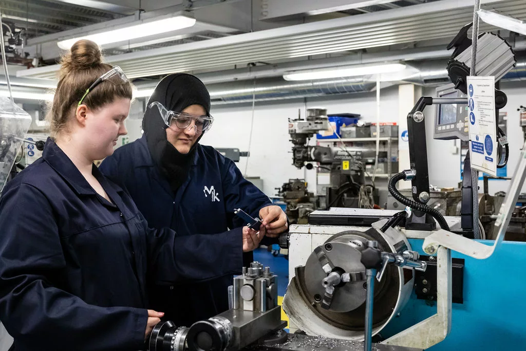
The estimated depth of the coiled black hose at pixel x=413, y=202 from the camera is 1.98 meters.
The physical length of the black machined component at pixel x=418, y=148 comes to roughly 0.27 meters.
As far as I can tell, the clear safety glasses at pixel x=183, y=118 are 2.36 meters from the camera.
The object referred to as the clear safety glasses at pixel x=183, y=118 is roughly 0.20 meters long.
